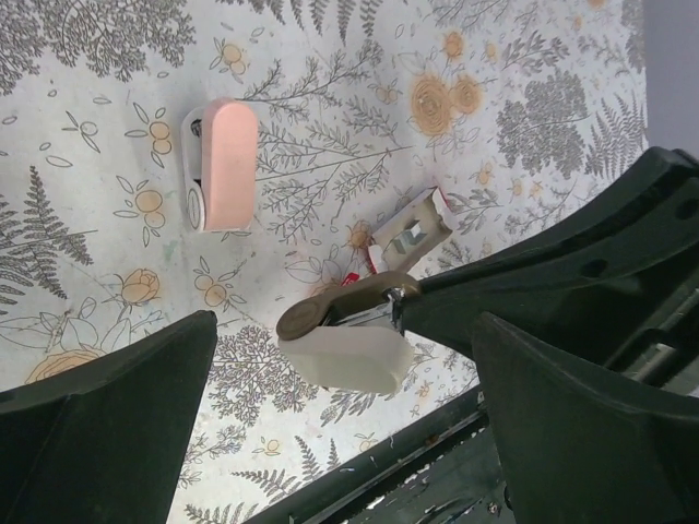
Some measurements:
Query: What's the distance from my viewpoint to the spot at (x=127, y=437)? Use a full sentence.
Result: Along the camera's viewing axis, the spot at (x=127, y=437) is 9.3 centimeters out.
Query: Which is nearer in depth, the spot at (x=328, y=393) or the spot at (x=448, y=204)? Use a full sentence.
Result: Between the spot at (x=328, y=393) and the spot at (x=448, y=204), the one more in the foreground is the spot at (x=328, y=393).
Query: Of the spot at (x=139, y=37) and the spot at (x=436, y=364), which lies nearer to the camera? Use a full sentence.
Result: Between the spot at (x=139, y=37) and the spot at (x=436, y=364), the one closer to the camera is the spot at (x=139, y=37).
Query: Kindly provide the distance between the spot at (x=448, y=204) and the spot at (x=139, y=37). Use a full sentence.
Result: A straight line from the spot at (x=448, y=204) to the spot at (x=139, y=37) would be 23.1 centimeters long.
